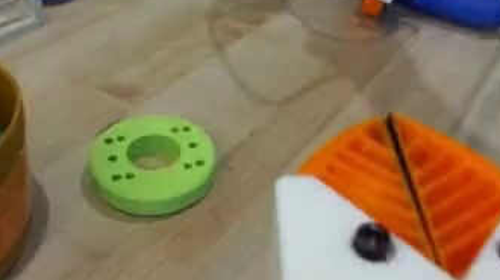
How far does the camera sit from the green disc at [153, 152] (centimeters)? It's roughly 40.6 centimeters from the lens.
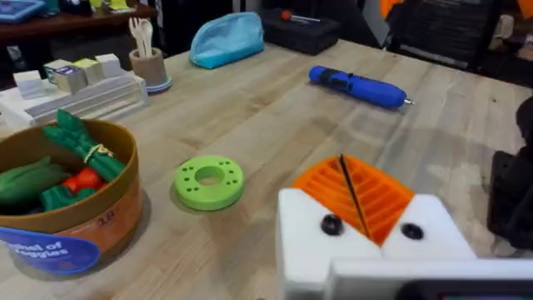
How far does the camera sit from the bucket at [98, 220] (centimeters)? It's roughly 26.0 centimeters from the lens.
